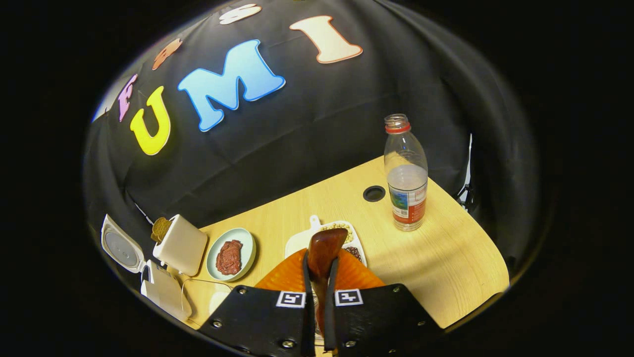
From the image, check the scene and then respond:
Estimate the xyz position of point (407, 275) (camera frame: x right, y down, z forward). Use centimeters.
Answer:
(14.0, 16.7, 17.7)

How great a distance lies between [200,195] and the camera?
0.574 m

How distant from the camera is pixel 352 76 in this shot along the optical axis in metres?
0.404

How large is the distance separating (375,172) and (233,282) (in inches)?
20.35

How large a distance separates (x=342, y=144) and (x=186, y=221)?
2.131ft

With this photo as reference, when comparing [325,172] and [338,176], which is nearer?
[338,176]

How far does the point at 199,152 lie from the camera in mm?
481

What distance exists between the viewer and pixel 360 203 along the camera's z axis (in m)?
0.362

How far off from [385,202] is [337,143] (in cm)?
30.2

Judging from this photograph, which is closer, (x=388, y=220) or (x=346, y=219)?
(x=388, y=220)

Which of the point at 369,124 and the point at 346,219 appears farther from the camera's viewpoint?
the point at 369,124

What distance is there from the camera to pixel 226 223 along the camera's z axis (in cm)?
53.6

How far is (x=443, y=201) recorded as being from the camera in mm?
249

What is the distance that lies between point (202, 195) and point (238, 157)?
287 millimetres

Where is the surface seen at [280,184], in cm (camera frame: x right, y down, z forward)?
(-14.4, 1.3, 60.6)

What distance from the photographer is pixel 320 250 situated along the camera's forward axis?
3.90 inches

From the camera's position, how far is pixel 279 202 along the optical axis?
0.516 meters
